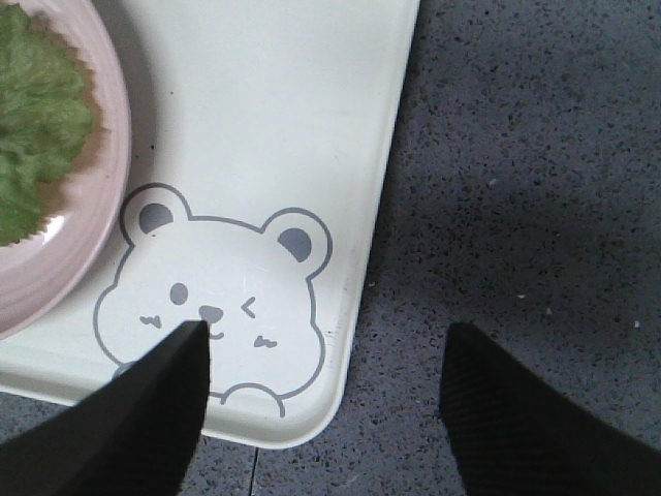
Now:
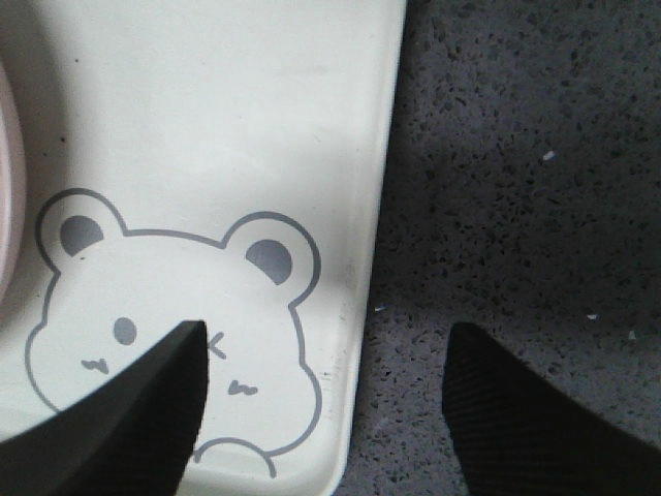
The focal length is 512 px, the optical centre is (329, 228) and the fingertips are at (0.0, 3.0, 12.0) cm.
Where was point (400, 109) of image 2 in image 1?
[395, 143]
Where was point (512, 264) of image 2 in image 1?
[467, 255]
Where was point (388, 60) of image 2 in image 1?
[390, 109]
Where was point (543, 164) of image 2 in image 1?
[489, 187]
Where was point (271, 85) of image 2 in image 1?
[308, 120]
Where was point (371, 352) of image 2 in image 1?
[364, 318]
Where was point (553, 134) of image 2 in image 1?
[495, 167]
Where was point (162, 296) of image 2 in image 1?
[211, 267]
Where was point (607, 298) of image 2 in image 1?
[531, 283]
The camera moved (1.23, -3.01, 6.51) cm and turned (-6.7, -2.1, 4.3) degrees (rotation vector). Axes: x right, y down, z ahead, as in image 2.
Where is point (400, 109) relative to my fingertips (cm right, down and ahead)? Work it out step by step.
In image 1: (395, 143)
Lens distortion: small
Without the rotation = (395, 143) rotated by (6.7, 2.1, -4.3) degrees = (407, 74)
Shift in y = 74 - 109 = -35 px
Pixels from centre = 74 - 228 = -154 px
Depth = (focal length * move down - pixels from centre * move ahead) / shift = (512 * (-3.01) - (-154) * 6.51) / (-35) = (-1541.12 - (-1002.54)) / (-35) = -538.58 / (-35) = 15.4 cm
Right of the camera = (x - centre x) * depth / focal length = (400 - 329) * 15.4 / 512 = 2.1 cm
Down from the camera = (y - centre y) * depth / focal length = (109 - 228) * 15.4 / 512 = -3.6 cm
From the fingertips = (right, down, depth) - fingertips = (2.1, -3.6, 15.4) - (0.0, 3.0, 12.0) = (2.1, -6.6, 3.4) cm
Would closing now pinch that exact spot? no
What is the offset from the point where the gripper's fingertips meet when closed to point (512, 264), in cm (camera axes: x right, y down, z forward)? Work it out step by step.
In image 1: (467, 255)
Lens distortion: small
Without the rotation = (467, 255) rotated by (6.7, 2.1, -4.3) degrees = (487, 184)
Shift in y = 184 - 264 = -80 px
Pixels from centre = 184 - 228 = -44 px
Depth = (focal length * move down - pixels from centre * move ahead) / shift = (512 * (-3.01) - (-44) * 6.51) / (-80) = (-1541.12 - (-286.44)) / (-80) = -1254.68 / (-80) = 15.7 cm
Right of the camera = (x - centre x) * depth / focal length = (512 - 329) * 15.7 / 512 = 5.6 cm
Down from the camera = (y - centre y) * depth / focal length = (264 - 228) * 15.7 / 512 = 1.1 cm
From the fingertips = (right, down, depth) - fingertips = (5.6, 1.1, 15.7) - (0.0, 3.0, 12.0) = (5.6, -1.9, 3.7) cm
Would closing now pinch that exact spot? no
